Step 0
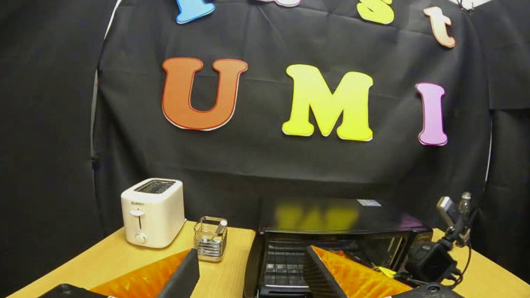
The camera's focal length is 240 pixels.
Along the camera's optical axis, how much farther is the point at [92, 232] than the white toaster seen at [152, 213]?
22.9cm

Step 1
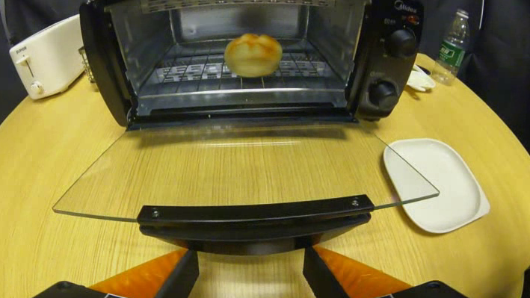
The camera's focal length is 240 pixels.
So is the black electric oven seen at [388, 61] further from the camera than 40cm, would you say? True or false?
false

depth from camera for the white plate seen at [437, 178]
21.8cm

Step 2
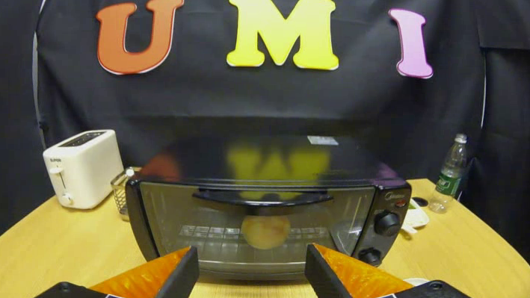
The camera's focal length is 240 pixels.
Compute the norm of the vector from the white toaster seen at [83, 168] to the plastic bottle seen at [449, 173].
77.1cm

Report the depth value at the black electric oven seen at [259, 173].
25.7cm

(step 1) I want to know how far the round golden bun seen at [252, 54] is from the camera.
24.5cm

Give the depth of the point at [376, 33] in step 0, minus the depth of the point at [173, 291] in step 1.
72.6cm

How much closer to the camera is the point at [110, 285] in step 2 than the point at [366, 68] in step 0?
74.4cm

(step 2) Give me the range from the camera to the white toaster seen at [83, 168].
38.0cm

